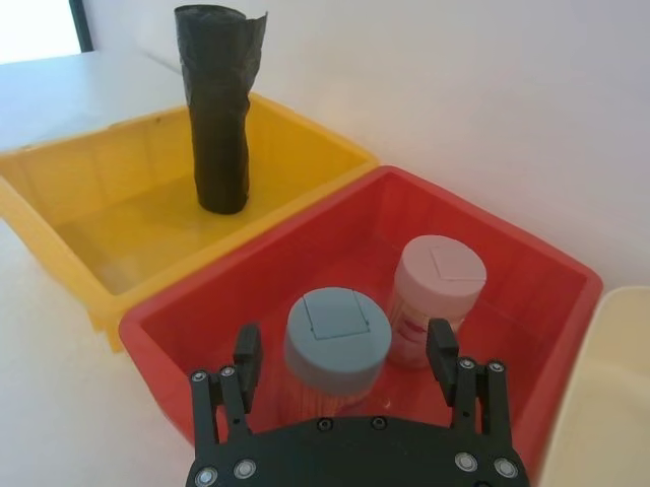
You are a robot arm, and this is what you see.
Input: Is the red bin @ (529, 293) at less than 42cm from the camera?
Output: yes
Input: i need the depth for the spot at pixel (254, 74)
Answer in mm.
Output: Maybe 299mm.
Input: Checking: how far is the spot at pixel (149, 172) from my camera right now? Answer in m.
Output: Depth: 0.366m.
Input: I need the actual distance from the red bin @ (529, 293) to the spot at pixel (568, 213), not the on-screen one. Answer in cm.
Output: About 9.0cm, straight-line.
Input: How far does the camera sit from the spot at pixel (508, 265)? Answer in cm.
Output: I'd estimate 29.5cm.
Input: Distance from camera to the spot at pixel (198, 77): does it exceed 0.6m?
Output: no
